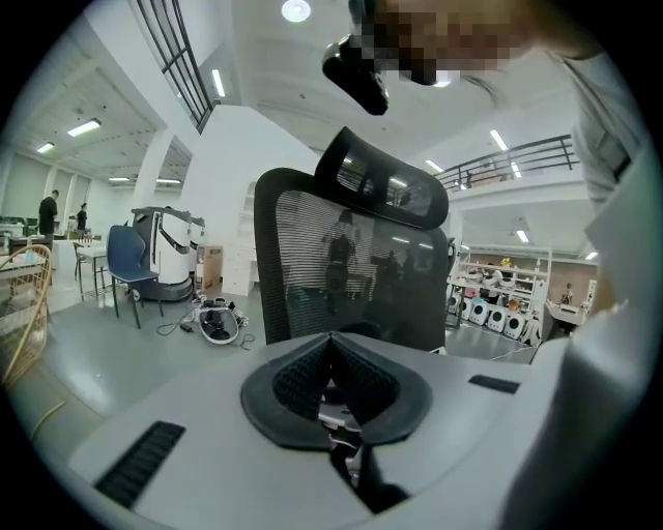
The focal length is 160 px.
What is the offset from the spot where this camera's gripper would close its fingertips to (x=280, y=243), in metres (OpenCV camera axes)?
(-0.083, -0.079, 0.116)

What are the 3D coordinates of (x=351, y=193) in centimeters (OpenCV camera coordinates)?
(4.1, -13.2, 28.8)

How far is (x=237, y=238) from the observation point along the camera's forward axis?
7.505 feet

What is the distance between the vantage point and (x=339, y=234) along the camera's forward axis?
0.285 m

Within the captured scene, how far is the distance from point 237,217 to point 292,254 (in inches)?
101.26

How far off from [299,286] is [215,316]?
4.425 feet

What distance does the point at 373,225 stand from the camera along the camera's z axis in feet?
1.054

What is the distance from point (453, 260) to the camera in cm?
94.5

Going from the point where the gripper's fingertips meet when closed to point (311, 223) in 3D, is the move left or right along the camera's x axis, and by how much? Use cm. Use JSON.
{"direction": "left", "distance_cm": 4.0}

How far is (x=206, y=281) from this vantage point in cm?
186.5

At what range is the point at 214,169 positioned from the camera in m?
2.068

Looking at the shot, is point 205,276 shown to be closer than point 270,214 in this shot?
No

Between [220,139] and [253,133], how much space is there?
627mm

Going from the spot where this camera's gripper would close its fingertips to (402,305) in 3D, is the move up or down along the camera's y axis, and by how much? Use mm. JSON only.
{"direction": "down", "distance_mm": 46}

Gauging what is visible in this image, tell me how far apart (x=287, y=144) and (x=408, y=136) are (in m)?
4.460

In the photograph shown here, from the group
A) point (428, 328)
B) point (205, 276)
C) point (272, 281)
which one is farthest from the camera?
point (205, 276)

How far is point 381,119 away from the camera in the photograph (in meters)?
4.026

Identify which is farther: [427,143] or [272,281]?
[427,143]

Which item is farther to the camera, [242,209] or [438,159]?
[438,159]

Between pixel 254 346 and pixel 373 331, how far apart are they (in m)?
1.144

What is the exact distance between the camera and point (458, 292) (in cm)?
258.5

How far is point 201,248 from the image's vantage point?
1763 millimetres

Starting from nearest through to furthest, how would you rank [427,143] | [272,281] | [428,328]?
[272,281]
[428,328]
[427,143]

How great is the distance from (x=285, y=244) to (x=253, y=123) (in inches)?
140.38

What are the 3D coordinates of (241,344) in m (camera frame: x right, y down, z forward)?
(-0.686, 0.650, 1.028)

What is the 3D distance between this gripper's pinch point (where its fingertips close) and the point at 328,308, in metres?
0.149

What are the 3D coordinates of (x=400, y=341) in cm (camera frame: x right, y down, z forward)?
(15.0, 17.4, 29.7)
